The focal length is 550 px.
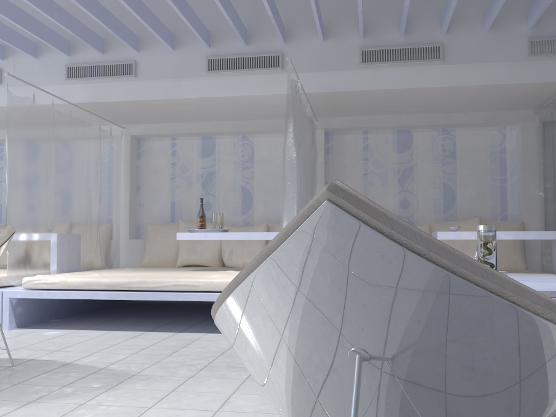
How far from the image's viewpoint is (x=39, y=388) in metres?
2.47

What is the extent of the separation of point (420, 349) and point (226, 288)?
1.26 ft

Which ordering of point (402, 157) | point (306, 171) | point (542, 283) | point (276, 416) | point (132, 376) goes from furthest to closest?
1. point (402, 157)
2. point (306, 171)
3. point (132, 376)
4. point (276, 416)
5. point (542, 283)

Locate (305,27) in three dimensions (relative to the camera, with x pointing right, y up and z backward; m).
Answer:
(0.24, 1.63, -4.94)

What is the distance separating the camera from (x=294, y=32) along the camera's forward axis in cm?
495

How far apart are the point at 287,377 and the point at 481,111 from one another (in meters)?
5.15

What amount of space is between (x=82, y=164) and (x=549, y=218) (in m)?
4.46

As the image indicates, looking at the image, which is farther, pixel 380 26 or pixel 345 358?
pixel 380 26

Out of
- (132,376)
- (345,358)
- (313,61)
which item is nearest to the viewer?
(345,358)

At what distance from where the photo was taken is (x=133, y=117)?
5.89m

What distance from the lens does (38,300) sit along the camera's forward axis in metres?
4.51

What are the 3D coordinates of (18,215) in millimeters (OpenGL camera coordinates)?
(-2072, -54, -4369)

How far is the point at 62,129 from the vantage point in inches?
196

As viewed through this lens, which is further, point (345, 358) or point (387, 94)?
point (387, 94)

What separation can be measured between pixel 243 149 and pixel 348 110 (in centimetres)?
132

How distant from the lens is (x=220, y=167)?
6234 millimetres

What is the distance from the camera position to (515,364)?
0.87m

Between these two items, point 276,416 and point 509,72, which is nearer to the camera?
point 276,416

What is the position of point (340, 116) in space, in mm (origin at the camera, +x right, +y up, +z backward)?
(659, 978, -5795)

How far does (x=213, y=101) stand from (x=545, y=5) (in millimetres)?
2898

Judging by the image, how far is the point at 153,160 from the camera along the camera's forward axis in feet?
20.9

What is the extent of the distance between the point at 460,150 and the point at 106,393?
4.58 metres

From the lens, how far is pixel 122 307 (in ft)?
18.5
